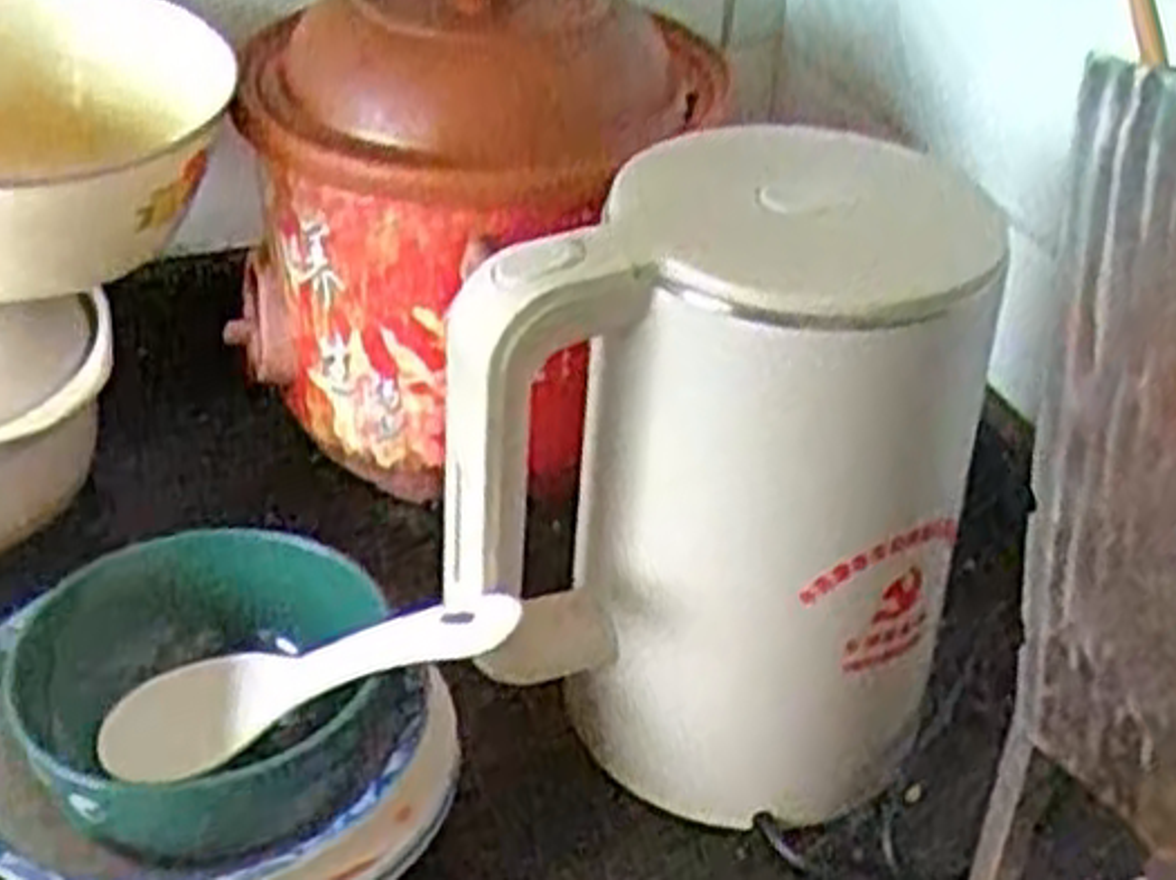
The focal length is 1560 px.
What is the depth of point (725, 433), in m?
0.519
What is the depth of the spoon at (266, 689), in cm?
57.0
